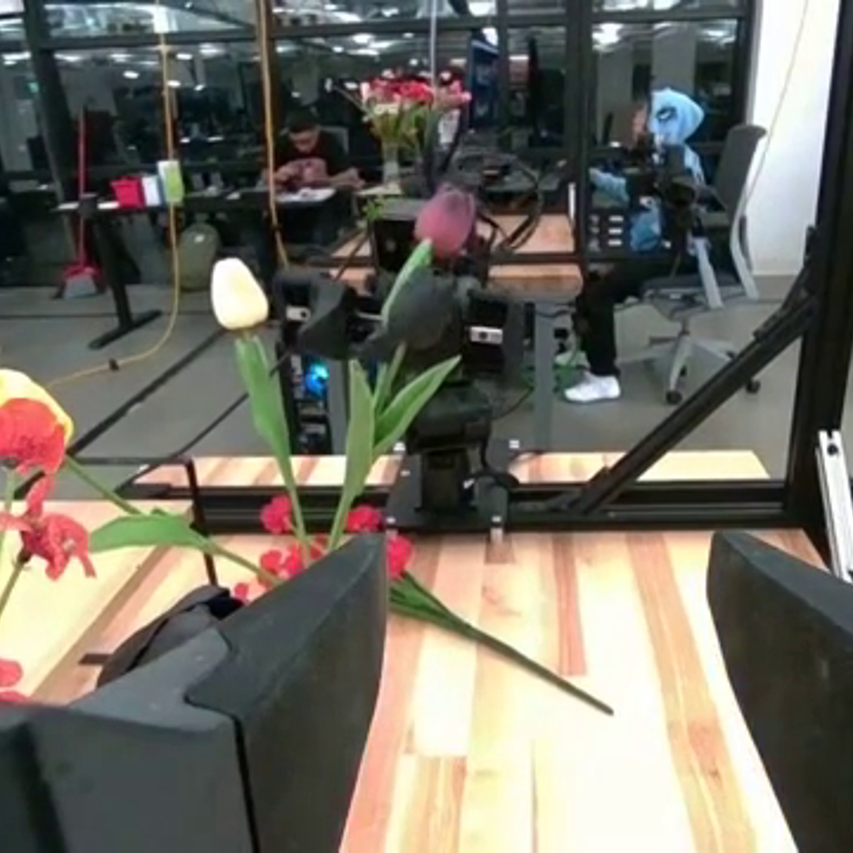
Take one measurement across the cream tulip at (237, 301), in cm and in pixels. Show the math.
True size ~ 4.6 cm
Edges: (218, 262), (251, 327)
Size in the image = sqrt((251 - 218)**2 + (327 - 262)**2) = 73 px
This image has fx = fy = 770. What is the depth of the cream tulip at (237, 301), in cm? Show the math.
Depth = focal length * true size / size in the image = 770 * 4.6 / 73 = 48.5 cm
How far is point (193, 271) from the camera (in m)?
4.622
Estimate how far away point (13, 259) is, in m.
5.008
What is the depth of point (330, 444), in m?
2.686
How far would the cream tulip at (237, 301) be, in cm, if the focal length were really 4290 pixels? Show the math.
Depth = focal length * true size / size in the image = 4290 * 4.6 / 73 = 270.3 cm
